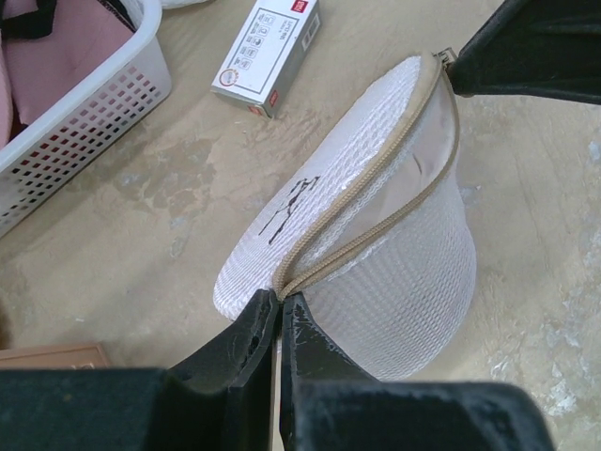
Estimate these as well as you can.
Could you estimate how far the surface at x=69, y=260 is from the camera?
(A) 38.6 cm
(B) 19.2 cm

(A)

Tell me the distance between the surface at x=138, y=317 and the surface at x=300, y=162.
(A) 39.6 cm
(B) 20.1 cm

(B)

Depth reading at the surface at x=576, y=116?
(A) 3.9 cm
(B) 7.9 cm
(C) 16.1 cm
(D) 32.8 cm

(D)

